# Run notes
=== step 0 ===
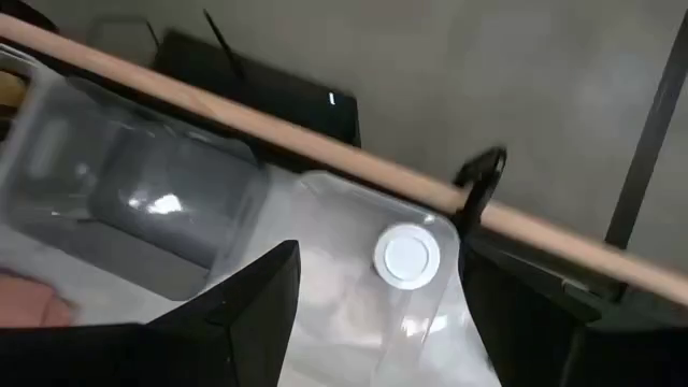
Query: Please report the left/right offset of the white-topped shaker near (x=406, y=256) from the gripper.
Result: 1.1 in to the right.
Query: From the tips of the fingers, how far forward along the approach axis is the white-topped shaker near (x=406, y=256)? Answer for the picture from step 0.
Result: Approx. 4.4 in.
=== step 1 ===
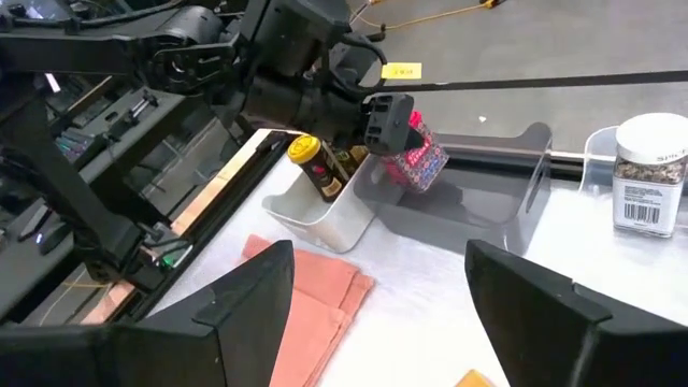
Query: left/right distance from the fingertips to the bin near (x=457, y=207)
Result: 4.8 in to the right.
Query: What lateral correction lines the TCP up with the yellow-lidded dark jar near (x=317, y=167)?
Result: 2.4 in to the left.
